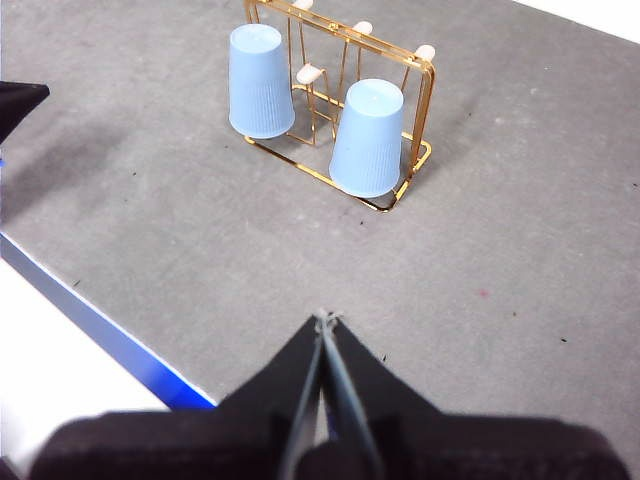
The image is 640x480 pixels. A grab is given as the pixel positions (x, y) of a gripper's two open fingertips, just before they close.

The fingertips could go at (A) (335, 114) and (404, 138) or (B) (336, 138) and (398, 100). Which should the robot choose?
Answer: A

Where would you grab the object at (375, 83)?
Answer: [[329, 123], [410, 130]]

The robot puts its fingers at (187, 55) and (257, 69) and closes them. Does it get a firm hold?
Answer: No

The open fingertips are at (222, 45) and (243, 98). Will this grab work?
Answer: No

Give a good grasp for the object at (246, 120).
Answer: [[221, 73], [297, 64]]

